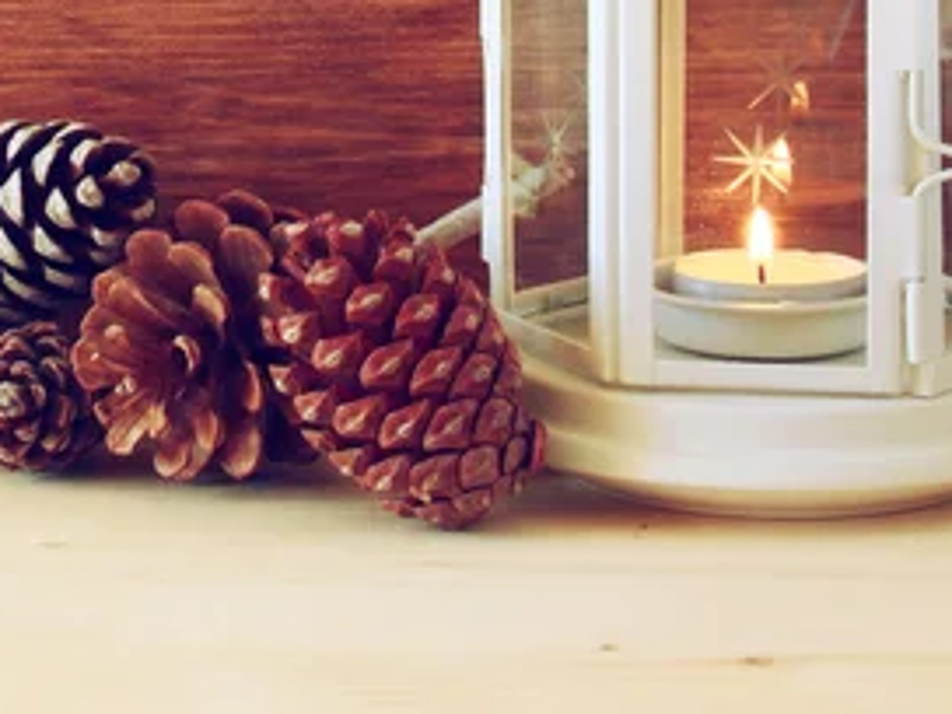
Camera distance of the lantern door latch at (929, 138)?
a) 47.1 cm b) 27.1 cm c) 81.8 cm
c
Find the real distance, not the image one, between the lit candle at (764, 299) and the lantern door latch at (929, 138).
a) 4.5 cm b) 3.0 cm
a
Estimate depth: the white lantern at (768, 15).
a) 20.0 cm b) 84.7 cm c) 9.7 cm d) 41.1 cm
b
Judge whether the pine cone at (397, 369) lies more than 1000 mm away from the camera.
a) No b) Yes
a
